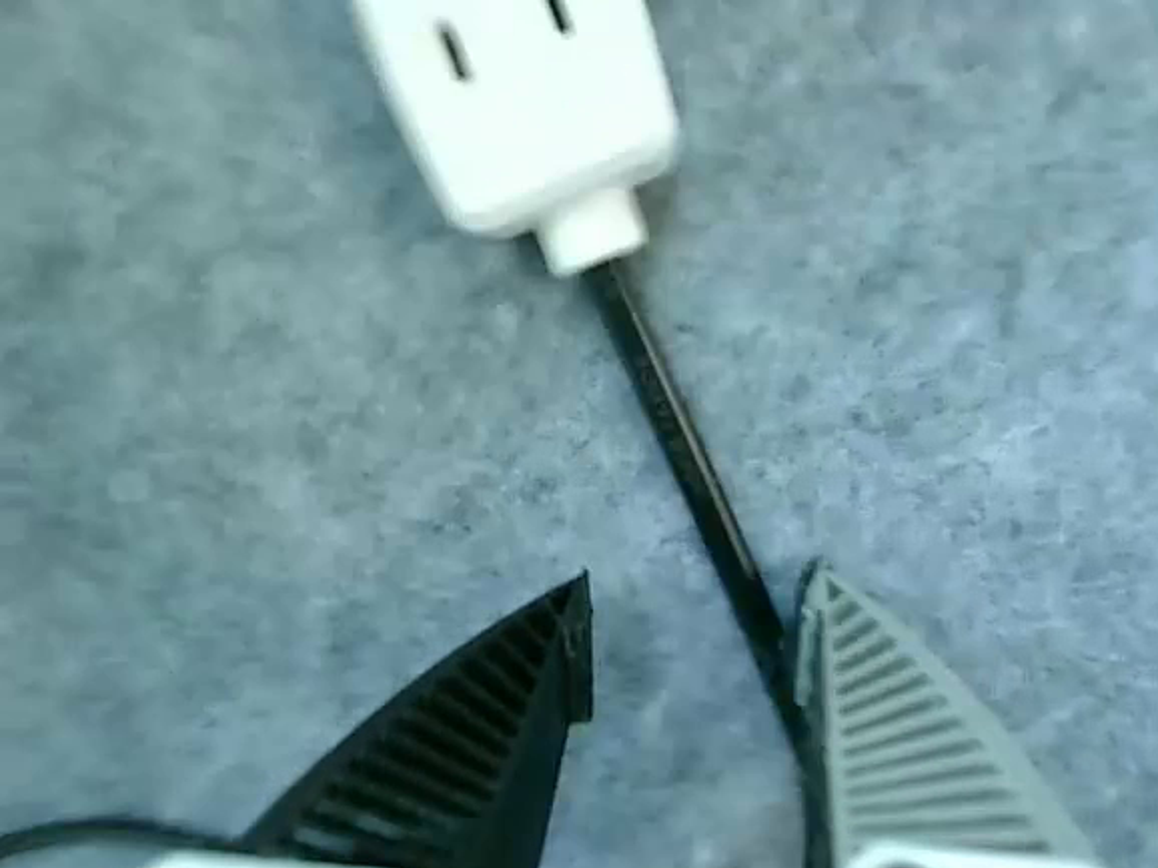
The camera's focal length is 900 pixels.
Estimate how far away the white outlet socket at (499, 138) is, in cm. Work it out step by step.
Real size ≈ 2.9 cm
Opposite edges: (403, 138), (678, 138)
Apparent size = 678 − 403 = 275 px
Distance = focal length × real size / apparent size = 900 × 2.9 / 275 = 9.5 cm
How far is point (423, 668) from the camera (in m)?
0.126
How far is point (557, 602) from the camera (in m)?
0.121
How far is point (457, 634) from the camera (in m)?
0.125
